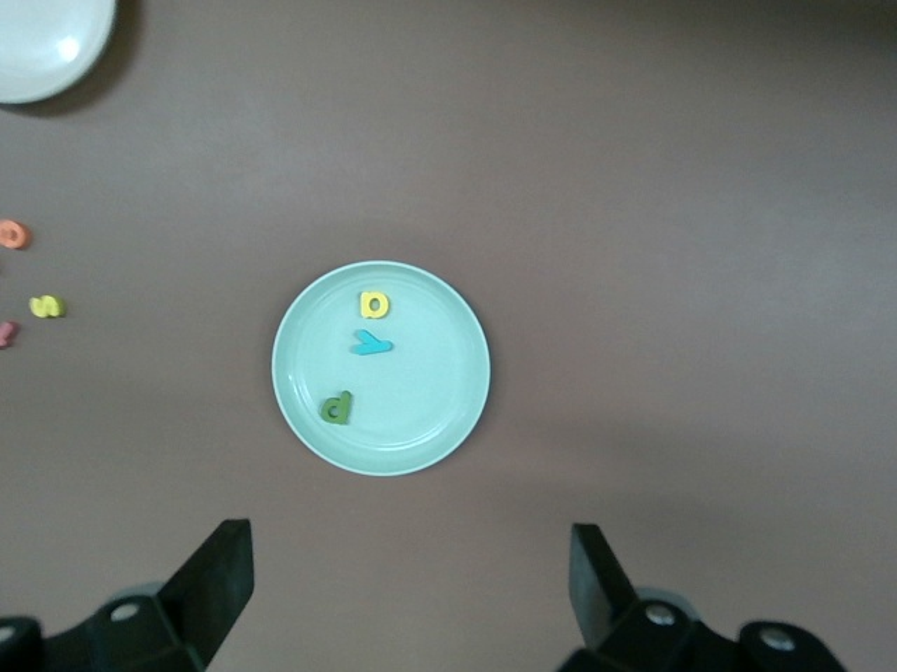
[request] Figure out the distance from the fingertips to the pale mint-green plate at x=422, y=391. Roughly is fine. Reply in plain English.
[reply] The pale mint-green plate at x=422, y=391 is located 35 cm from the end effector's fingertips.
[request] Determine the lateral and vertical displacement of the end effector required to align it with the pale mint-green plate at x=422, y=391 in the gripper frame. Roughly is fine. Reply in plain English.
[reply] Aligning the claw with the pale mint-green plate at x=422, y=391 in the gripper's frame takes 1 cm left and 3 cm down.
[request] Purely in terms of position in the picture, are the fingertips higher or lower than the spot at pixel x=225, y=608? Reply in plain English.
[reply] In the picture, the fingertips appear higher than the spot at pixel x=225, y=608.
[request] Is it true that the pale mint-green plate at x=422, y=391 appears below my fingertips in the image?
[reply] No.
